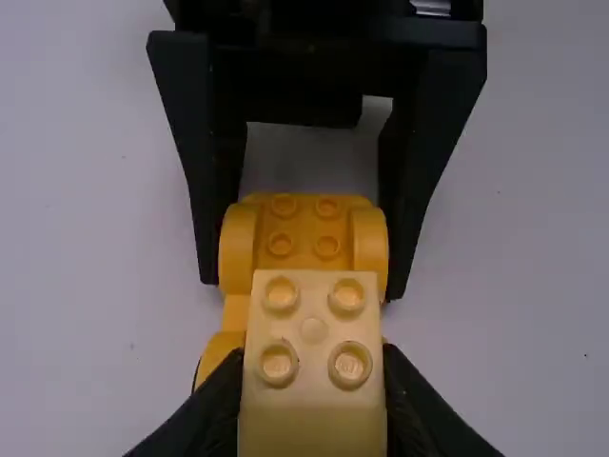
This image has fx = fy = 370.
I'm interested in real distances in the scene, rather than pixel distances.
How long would a straight line from the spot at (166, 344) to the spot at (504, 371) be?
Answer: 12.2 centimeters.
Need depth of the spot at (320, 222) from the camera.
Answer: 13.3 centimeters.
Of the spot at (166, 344) and the spot at (277, 131), which has the smaller depth?
Answer: The spot at (166, 344).
